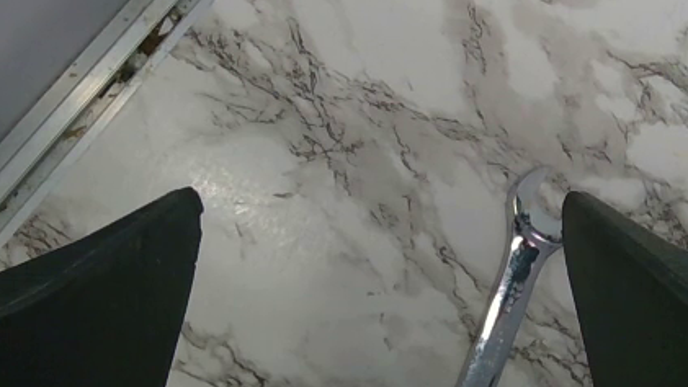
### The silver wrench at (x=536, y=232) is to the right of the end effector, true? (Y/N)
Y

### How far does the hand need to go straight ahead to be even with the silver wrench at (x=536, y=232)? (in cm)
9.8

